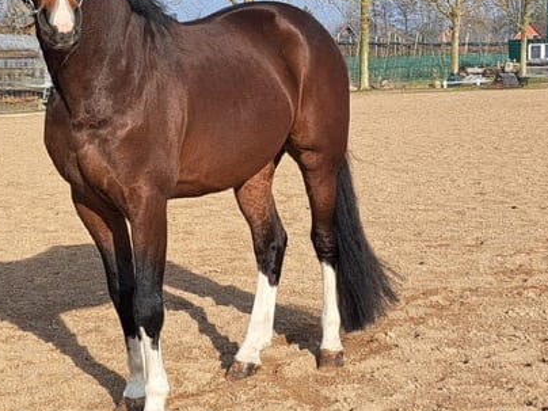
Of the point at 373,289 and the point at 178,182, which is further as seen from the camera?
the point at 373,289

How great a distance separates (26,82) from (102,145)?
25292 mm

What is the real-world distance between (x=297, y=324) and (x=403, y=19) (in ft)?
115

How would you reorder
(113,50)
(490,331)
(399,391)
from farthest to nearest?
(490,331)
(399,391)
(113,50)

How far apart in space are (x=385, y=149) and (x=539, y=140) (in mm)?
2409

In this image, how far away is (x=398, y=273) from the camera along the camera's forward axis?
5.94 metres

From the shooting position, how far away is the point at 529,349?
4254 millimetres

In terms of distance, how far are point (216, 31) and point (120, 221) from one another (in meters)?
1.09

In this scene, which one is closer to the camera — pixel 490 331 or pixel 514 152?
pixel 490 331

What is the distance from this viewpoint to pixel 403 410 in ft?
11.6

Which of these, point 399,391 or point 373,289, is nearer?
point 399,391

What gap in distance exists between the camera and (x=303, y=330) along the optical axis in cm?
484

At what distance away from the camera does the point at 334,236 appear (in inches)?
179

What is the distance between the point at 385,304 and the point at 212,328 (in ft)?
3.24

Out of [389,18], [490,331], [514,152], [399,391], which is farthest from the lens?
[389,18]

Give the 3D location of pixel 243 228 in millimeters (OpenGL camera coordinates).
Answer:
(-293, -217, -7936)

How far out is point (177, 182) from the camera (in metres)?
3.50

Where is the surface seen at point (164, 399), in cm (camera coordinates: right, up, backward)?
(-43, -77, -333)

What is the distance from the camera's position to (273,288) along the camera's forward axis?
14.3 ft

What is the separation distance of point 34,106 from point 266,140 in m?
21.9

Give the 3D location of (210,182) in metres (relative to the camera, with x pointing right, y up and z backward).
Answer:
(-0.29, 0.10, -3.76)

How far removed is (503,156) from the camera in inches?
470

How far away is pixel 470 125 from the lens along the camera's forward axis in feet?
54.7
